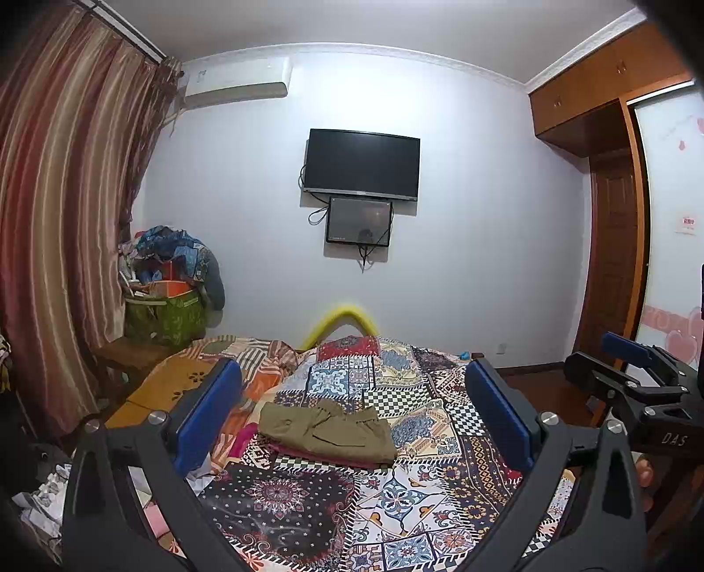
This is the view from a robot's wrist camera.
Query: Work out how far the bed at pixel (440, 484) is from the camera's viewpoint. Tell me briefly.
Result: 40 centimeters from the camera.
Query: I'm trying to tell which is farther from the camera, the spot at (155, 141) or the spot at (134, 357). Answer in a sentence.
Result: The spot at (155, 141) lies farther out.
Query: How far from the camera would you say the spot at (311, 245) is? Tell me briefly.
Result: 174 centimeters from the camera.
Query: Depth-wise, the spot at (216, 496) or the spot at (538, 391): which comes first? Answer in a sentence.
Result: The spot at (216, 496) is the nearer one.
